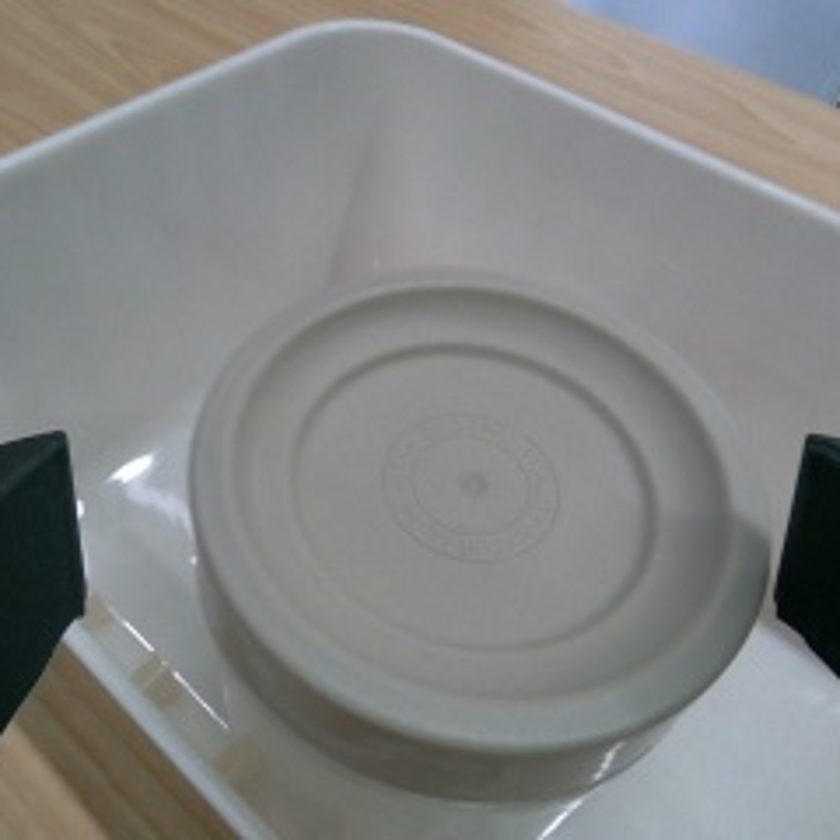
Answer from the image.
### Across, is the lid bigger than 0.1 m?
no

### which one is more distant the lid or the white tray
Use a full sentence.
Of the lid and the white tray, the more remote from the camera is the white tray.

